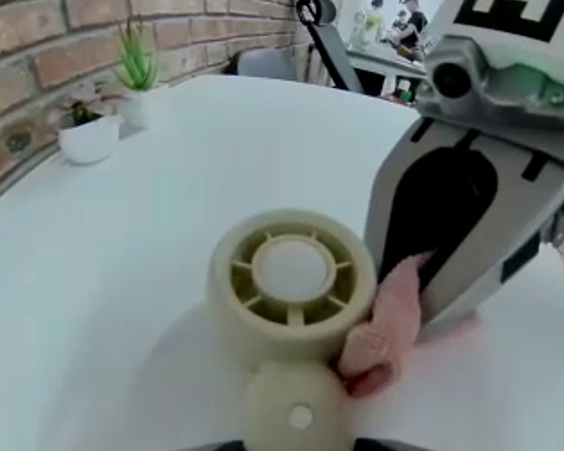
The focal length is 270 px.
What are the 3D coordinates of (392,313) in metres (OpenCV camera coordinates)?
(0.042, 0.031, 0.092)

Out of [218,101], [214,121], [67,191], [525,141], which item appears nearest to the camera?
[525,141]

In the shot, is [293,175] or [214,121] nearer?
[293,175]

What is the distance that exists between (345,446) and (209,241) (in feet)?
0.48

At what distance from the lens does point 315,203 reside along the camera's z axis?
0.731ft

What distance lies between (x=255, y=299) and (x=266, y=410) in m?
0.04

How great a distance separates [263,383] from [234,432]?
0.03 meters

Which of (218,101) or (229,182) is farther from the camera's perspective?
(218,101)

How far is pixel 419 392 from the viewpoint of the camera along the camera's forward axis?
4.20 inches

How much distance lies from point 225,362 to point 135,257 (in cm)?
9.5

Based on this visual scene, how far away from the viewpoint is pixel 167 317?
13.3cm

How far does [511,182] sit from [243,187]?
18.7cm

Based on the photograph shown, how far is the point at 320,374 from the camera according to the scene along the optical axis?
8.6cm

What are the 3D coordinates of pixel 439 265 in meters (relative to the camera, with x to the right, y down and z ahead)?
(0.068, 0.014, 0.106)

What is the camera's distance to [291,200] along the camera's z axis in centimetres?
22.4

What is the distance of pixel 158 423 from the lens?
9.0 centimetres

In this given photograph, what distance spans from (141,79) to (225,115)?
11.4cm

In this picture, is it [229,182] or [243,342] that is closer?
[243,342]

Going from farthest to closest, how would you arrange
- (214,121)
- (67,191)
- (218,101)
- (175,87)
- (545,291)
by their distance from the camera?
(175,87), (218,101), (214,121), (67,191), (545,291)

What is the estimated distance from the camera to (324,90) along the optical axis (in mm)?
528

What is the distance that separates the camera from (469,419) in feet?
0.31

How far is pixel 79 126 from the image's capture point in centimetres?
23.2

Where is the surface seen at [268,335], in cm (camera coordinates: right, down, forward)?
(-0.5, 3.8, 8.9)
